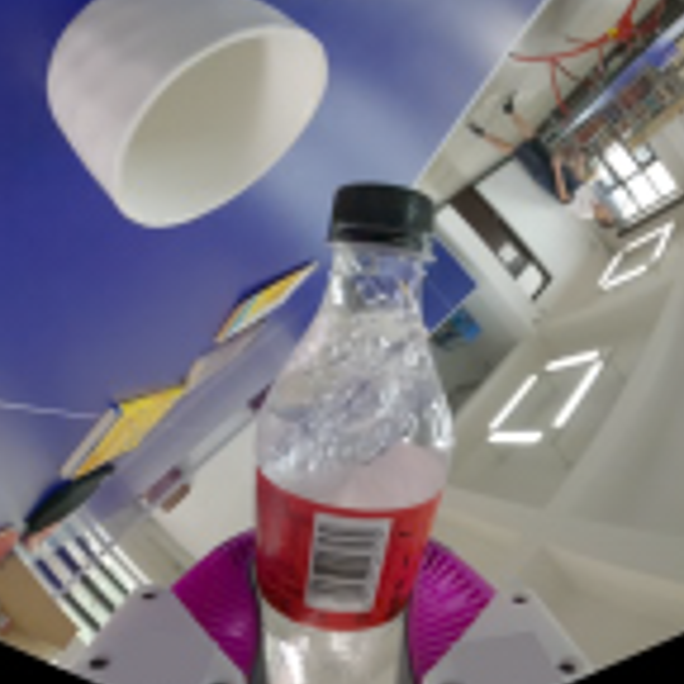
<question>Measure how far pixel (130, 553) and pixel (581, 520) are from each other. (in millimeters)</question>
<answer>~5768 millimeters.</answer>
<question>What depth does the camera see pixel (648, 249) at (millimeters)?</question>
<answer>~6494 millimeters.</answer>
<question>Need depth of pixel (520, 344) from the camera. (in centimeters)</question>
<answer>~760.2 centimeters.</answer>
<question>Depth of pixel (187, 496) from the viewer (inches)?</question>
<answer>~229.1 inches.</answer>
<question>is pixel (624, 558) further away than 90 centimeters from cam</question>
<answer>Yes.</answer>
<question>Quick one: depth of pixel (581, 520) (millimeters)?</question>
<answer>~2506 millimeters.</answer>
